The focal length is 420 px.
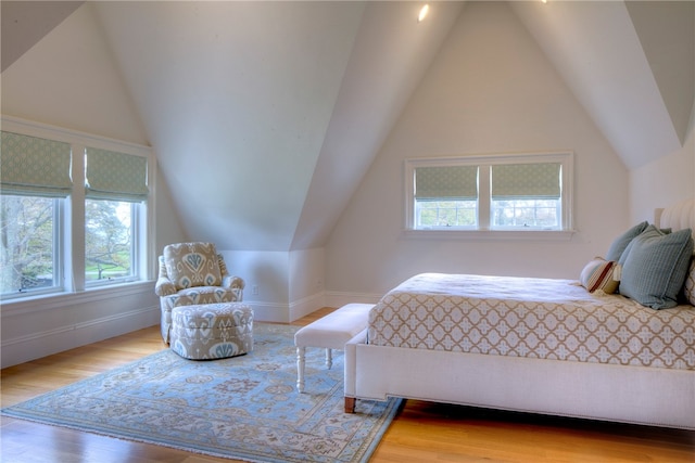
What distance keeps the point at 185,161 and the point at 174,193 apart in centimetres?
59

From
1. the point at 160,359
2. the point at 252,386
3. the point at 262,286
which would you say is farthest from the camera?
the point at 262,286

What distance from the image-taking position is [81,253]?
13.2 ft

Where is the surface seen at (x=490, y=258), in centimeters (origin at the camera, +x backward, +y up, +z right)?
(-512, -33, 172)

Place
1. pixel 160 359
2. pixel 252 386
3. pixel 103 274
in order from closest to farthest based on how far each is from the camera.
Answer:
1. pixel 252 386
2. pixel 160 359
3. pixel 103 274

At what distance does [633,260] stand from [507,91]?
3.11 m

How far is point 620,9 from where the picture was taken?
2.63 m

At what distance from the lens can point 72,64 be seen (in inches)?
151

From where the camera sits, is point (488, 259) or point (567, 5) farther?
point (488, 259)

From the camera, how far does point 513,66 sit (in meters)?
4.87

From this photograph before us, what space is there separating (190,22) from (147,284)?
2.82 metres

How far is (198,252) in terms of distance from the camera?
458 cm

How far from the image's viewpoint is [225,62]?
3602mm

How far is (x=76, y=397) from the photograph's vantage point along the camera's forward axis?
271 centimetres

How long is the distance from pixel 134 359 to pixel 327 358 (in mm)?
1654

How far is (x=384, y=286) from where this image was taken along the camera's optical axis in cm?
557

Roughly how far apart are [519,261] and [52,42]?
516 cm

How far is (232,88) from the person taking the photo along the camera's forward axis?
3.75 metres

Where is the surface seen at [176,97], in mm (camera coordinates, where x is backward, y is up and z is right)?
(-4016, 1274, -1618)

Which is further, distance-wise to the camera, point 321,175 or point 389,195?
point 389,195

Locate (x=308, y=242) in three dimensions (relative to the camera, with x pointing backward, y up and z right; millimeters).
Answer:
(-5363, -137, -487)

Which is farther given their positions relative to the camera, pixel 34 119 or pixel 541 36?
pixel 541 36

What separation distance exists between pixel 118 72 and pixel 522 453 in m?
4.61
